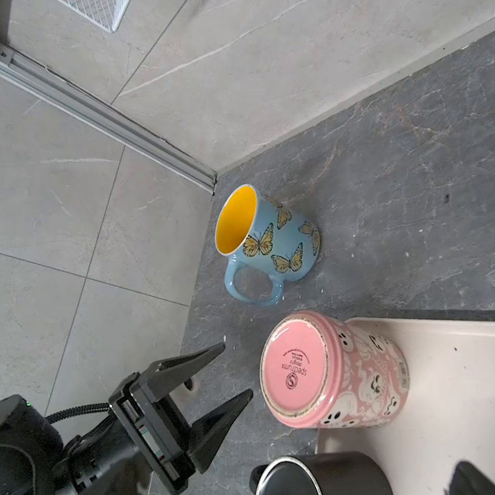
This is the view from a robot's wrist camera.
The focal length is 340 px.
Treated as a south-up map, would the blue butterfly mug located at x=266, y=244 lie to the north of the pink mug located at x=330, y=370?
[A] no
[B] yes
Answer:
A
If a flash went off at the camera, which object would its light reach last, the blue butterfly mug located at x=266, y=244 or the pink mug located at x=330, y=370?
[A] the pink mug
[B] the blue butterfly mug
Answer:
B
